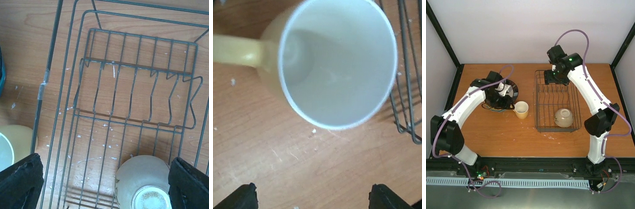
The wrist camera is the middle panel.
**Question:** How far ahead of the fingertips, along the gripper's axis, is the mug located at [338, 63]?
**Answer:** 125 mm along the approach axis.

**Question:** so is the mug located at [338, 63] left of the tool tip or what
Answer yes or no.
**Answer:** No.

